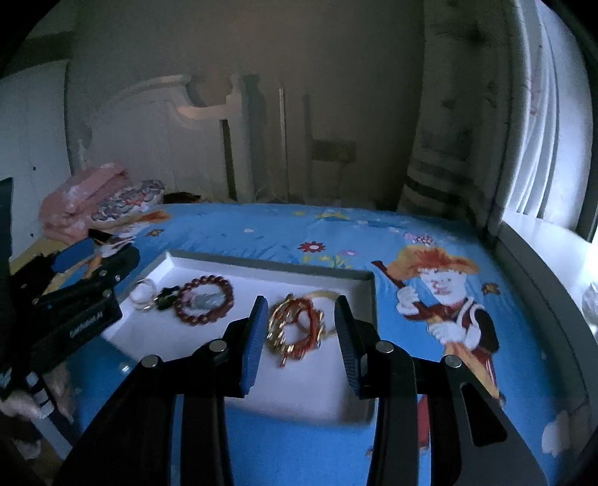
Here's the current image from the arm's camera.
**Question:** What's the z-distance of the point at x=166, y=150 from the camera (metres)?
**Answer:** 0.951 metres.

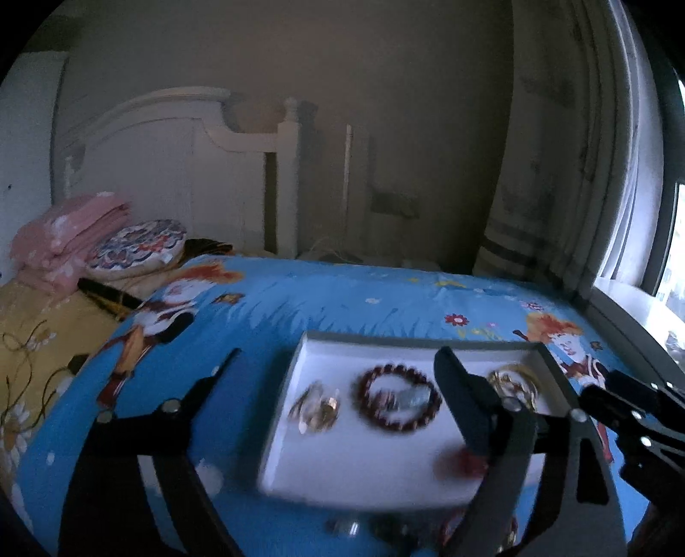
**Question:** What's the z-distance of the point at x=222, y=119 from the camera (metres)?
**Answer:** 0.767 metres.

